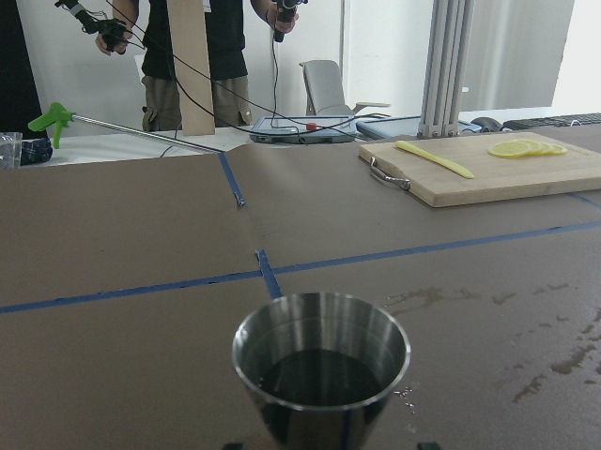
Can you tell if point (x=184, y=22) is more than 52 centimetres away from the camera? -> Yes
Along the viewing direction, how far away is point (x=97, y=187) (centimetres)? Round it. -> 58 centimetres
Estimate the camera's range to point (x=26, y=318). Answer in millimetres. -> 325 millimetres
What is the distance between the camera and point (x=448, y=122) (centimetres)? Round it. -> 78 centimetres
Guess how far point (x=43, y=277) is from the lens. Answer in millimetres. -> 378 millimetres
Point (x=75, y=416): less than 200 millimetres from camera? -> No
